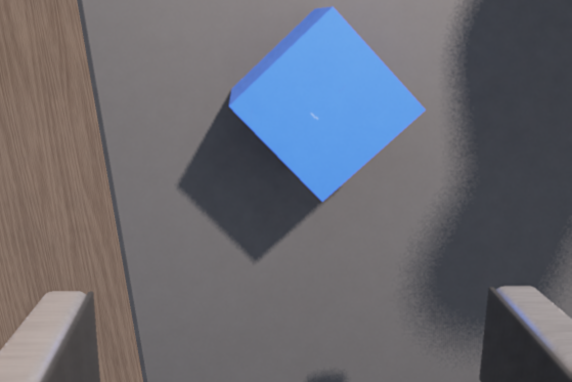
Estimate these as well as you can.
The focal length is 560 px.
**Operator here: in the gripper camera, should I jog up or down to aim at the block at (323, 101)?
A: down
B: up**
B

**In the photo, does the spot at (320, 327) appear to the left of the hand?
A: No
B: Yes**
A

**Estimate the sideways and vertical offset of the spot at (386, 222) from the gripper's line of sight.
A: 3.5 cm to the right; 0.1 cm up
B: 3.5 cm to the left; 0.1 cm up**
A

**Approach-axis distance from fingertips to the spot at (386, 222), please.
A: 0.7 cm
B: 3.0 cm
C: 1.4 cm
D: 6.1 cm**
D

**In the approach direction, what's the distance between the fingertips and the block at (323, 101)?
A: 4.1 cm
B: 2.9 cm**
B

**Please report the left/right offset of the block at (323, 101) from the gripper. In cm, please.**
1.0 cm to the right

